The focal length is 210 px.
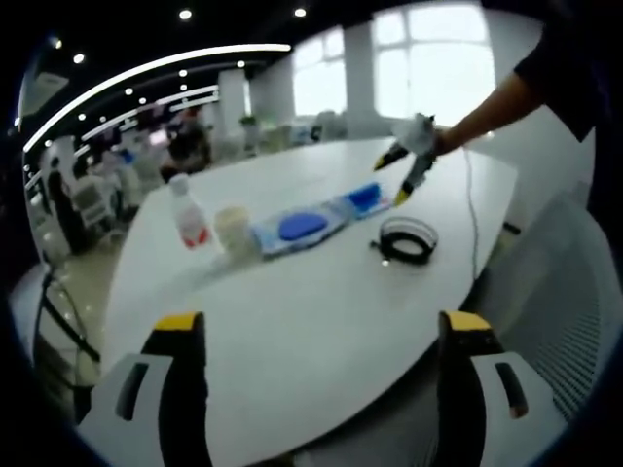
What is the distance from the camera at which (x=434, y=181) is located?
27.11 inches

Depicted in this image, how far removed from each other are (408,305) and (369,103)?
10.498 feet

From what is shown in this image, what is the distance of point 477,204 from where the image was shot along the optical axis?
1.692 feet

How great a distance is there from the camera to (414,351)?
7.83 inches

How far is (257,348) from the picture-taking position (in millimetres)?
217

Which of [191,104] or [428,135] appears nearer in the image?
[428,135]

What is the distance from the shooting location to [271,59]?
417.4 cm

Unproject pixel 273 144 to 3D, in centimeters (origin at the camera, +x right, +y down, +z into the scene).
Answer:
(-74.7, -136.3, 314.7)

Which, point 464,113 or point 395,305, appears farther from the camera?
point 464,113

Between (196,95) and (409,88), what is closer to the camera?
(409,88)

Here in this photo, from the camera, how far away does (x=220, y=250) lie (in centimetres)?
39.2

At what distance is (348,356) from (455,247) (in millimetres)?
308

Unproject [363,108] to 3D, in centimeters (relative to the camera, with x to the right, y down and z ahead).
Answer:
(69.9, -186.1, 279.9)

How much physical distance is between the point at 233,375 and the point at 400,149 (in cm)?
49.7

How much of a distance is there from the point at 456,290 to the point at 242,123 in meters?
3.90

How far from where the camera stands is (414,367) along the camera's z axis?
19.1 centimetres

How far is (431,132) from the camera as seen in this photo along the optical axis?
0.30m

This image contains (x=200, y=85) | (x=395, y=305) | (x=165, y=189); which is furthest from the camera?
(x=200, y=85)

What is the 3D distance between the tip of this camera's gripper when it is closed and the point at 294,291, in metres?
0.19

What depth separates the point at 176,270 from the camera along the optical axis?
33.7cm

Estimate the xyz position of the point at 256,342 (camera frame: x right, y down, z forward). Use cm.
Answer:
(-7.9, 14.6, 22.5)

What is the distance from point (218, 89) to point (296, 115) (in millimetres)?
2502

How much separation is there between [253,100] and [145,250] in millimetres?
6600

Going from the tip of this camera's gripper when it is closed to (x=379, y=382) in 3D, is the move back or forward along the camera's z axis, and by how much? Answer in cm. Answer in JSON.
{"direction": "forward", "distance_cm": 4.9}

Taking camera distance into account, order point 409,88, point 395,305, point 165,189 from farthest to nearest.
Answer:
point 409,88
point 165,189
point 395,305

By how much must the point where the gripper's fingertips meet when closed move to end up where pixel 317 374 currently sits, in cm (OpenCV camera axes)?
(0.2, 11.3, 6.5)

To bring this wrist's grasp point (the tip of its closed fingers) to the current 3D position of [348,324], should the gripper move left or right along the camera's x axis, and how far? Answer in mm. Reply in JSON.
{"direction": "right", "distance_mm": 40}
